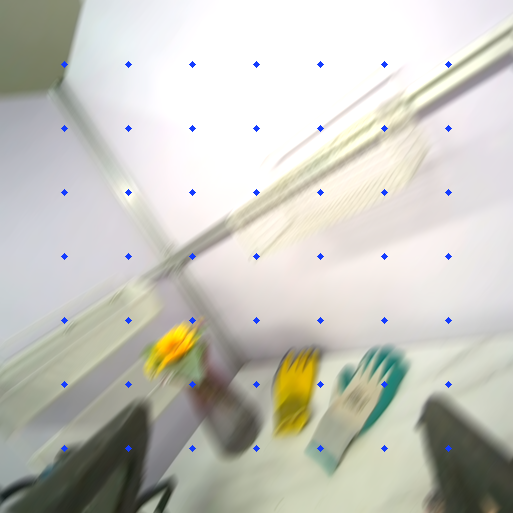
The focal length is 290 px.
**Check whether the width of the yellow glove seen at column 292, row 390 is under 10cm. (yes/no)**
Yes.

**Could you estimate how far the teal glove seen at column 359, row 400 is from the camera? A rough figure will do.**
~51cm.

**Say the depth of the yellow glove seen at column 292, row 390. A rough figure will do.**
~62cm.

